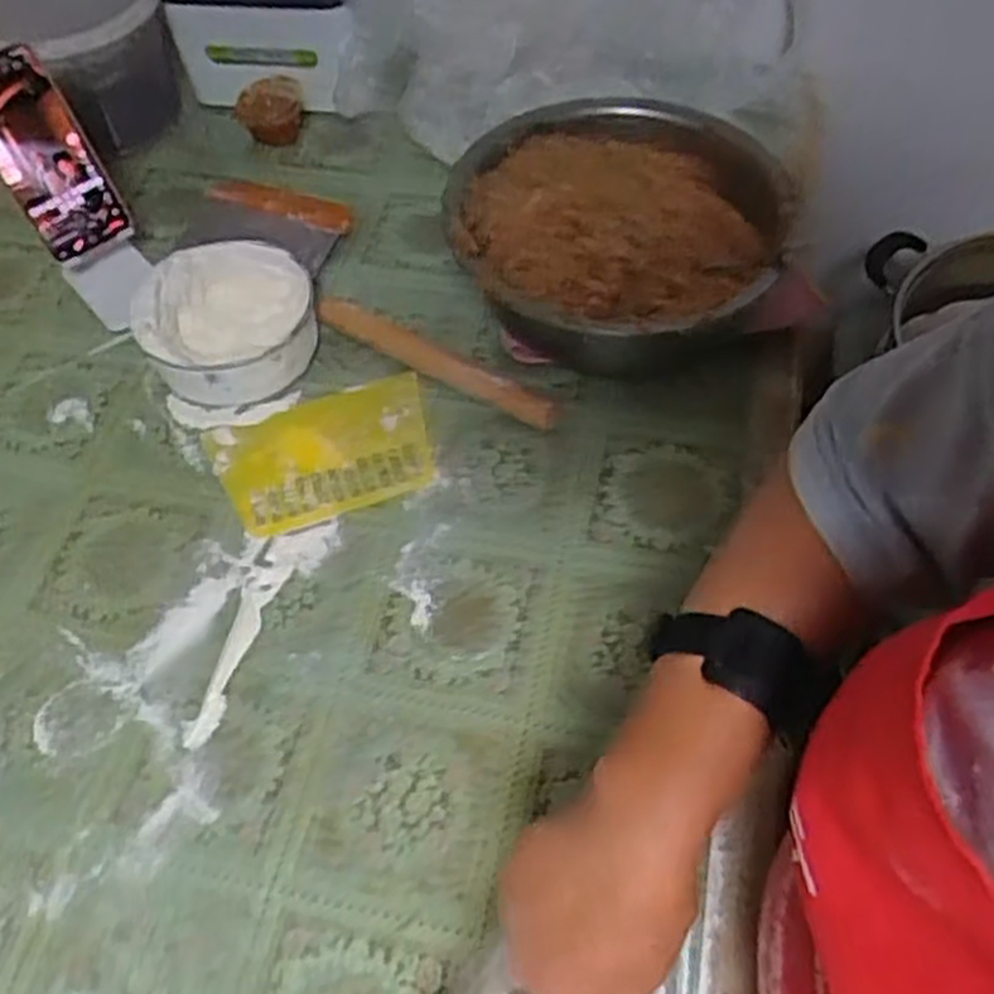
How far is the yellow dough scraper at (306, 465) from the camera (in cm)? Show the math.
Edges: (226, 492), (427, 421)
True size ≈ 16.5 cm
Size in the image = √((427 − 226)² + (492 − 421)²) = 213 px
Focal length ≈ 940 px
Depth = focal length × true size ÷ size in the image = 940 × 16.5 ÷ 213 = 72.8 cm
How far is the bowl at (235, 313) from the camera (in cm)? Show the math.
Edges: (131, 325), (318, 325)
True size ≈ 15.2 cm
Size in the image = 318 − 131 = 187 px
Depth = focal length × true size ÷ size in the image = 940 × 15.2 ÷ 187 = 76.4 cm
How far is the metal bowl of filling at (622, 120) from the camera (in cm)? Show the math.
Edges: (442, 227), (790, 227)
True size ≈ 28.5 cm
Size in the image = 790 − 442 = 348 px
Depth = focal length × true size ÷ size in the image = 940 × 28.5 ÷ 348 = 77.0 cm
